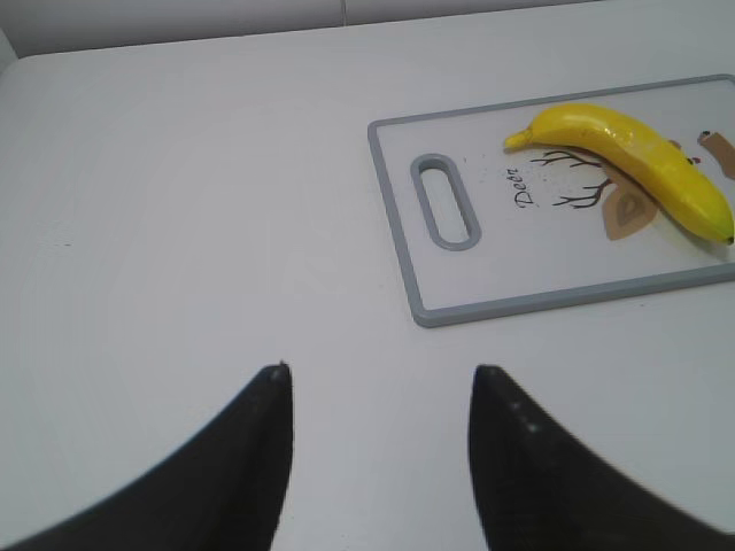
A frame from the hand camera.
Could you estimate how far the point at (54, 139) is from the camera (metres)?
Answer:
Approximately 0.55m.
What's the additional depth of the point at (193, 195) compared with the point at (689, 455) (metres)?
Answer:
The point at (193, 195) is 0.16m farther back.
In this picture, how far from the camera is the point at (179, 105) (metres)?
Answer:
The camera is 0.58m from the point at (179, 105).
the point at (327, 278) or the point at (402, 493) nearer to camera
Answer:
Should be the point at (402, 493).
